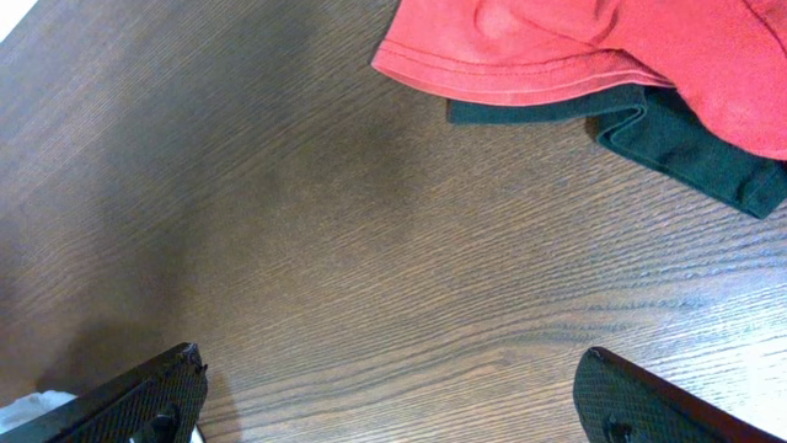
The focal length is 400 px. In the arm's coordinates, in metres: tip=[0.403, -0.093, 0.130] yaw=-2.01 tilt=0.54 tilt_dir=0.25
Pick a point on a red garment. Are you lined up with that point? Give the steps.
Red garment: at (525, 53)
Going straight down, the gripper lands at: (478, 278)
Offset right in the picture ≈ 0.024 m
Offset up in the picture ≈ 0.118 m
Picture right, in the arm's axes = (cos(yaw), sin(yaw)) = (cos(-2.01), sin(-2.01)) = (-0.425, -0.905)
Picture up, in the arm's axes = (-sin(yaw), cos(yaw)) = (0.905, -0.425)
Move = offset right · picture right + offset up · picture up = 0.024 · (-0.425, -0.905) + 0.118 · (0.905, -0.425) = (0.097, -0.072) m
Target = tip + move = (0.403, -0.093) + (0.097, -0.072) = (0.500, -0.165) m
Length of the move = √(0.097² + (-0.072)²) = 0.121 m
Lined up (within 0.02 m)? 0.121 ≥ 0.02, so no
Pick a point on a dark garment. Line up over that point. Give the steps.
Dark garment: at (652, 129)
Going straight down, the gripper lands at: (478, 278)
Offset right in the picture ≈ 0.081 m
Offset up in the picture ≈ 0.076 m
Picture right, in the arm's axes = (cos(yaw), sin(yaw)) = (cos(-2.01), sin(-2.01)) = (-0.425, -0.905)
Picture up, in the arm's axes = (-sin(yaw), cos(yaw)) = (0.905, -0.425)
Move = offset right · picture right + offset up · picture up = 0.081 · (-0.425, -0.905) + 0.076 · (0.905, -0.425) = (0.034, -0.106) m
Target = tip + move = (0.403, -0.093) + (0.034, -0.106) = (0.437, -0.199) m
Length of the move = √(0.034² + (-0.106)²) = 0.111 m
Lined up before the move (within 0.02 m)? 0.111 ≥ 0.02, so no
